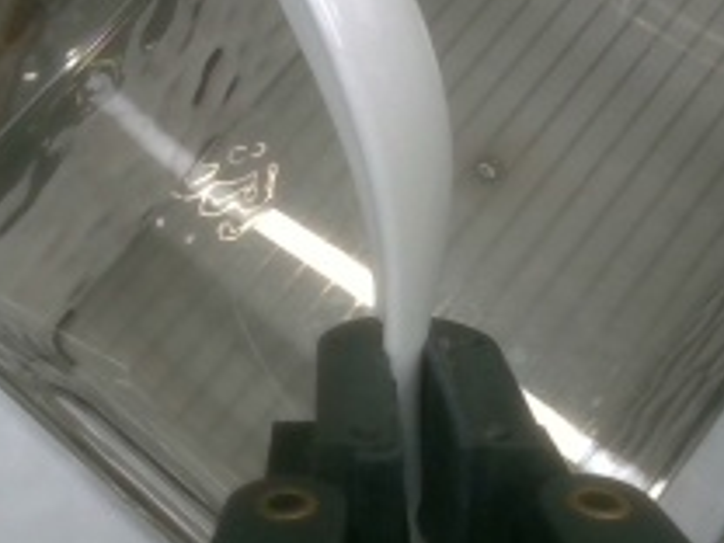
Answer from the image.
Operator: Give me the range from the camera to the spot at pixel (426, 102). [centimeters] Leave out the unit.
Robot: 10.4
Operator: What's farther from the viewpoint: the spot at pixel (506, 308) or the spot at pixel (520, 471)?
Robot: spot at pixel (506, 308)
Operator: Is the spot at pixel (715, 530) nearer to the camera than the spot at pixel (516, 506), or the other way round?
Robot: spot at pixel (516, 506)
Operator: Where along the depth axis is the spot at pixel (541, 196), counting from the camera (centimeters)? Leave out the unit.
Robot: 23.7
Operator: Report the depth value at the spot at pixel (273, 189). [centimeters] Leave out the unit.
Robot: 24.0
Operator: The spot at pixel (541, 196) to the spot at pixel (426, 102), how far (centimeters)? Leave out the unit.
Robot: 14.1
